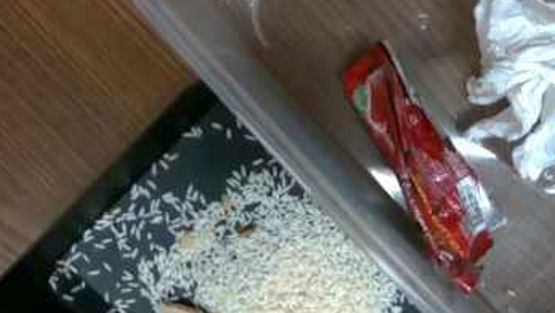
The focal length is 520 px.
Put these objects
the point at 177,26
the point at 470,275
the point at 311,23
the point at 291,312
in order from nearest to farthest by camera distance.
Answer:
the point at 177,26
the point at 470,275
the point at 311,23
the point at 291,312

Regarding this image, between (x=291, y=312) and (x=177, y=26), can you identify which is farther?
(x=291, y=312)

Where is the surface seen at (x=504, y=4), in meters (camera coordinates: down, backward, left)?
(-0.071, -0.231, -0.105)

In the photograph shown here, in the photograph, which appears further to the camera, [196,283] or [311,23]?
[196,283]

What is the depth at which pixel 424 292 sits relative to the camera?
21.9 cm

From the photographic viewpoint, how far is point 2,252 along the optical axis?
0.338m

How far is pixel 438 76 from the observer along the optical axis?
0.960 feet

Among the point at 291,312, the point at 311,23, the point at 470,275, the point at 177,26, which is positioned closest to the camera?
the point at 177,26

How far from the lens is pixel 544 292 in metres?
0.302

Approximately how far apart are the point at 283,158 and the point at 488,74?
4.10 inches

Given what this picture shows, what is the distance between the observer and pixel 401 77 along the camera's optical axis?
10.63 inches

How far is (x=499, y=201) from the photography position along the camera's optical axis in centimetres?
29.6

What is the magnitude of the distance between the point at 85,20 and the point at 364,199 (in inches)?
7.21

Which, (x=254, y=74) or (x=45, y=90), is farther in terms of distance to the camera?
(x=45, y=90)

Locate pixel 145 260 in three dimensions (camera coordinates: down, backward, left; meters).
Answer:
(0.062, -0.326, 0.077)

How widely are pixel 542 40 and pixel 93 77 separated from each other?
241 millimetres

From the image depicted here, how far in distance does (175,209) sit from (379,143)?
126 mm

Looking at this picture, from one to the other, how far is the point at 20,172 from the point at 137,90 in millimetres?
84

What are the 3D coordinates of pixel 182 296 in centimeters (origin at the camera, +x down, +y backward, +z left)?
(8.5, -32.6, 5.6)

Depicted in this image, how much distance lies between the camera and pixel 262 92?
9.91 inches

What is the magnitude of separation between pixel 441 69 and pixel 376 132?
56 millimetres

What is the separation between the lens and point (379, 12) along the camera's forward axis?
29.2 centimetres

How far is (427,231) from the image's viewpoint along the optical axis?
265mm
